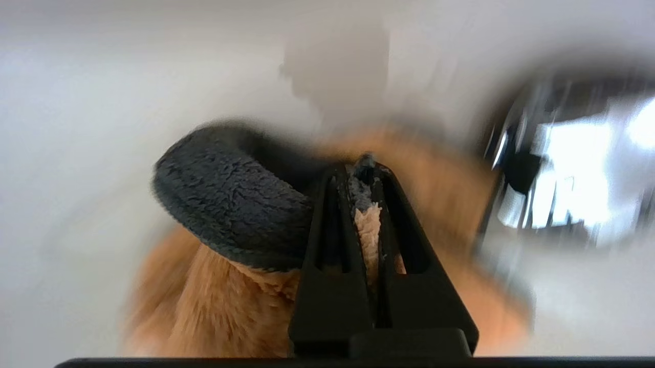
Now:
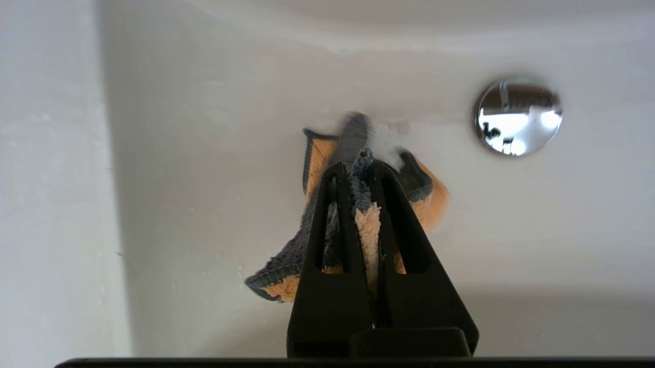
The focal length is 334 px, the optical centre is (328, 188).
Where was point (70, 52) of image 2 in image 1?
out of view
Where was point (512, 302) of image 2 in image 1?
out of view
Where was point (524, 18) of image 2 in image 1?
out of view
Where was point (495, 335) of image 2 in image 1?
out of view
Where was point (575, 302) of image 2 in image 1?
out of view
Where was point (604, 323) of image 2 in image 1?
out of view
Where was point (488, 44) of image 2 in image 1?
out of view
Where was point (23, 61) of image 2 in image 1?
out of view
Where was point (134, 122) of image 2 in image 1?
out of view
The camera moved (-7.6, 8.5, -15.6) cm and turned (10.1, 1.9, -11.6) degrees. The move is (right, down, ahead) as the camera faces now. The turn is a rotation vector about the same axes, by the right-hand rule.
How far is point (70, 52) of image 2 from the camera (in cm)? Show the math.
In image 1: out of view, so can't triangulate
Depth by eye ≈ 29.1 cm
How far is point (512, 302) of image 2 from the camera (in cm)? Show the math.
In image 1: out of view, so can't triangulate
Depth by eye ≈ 29.4 cm
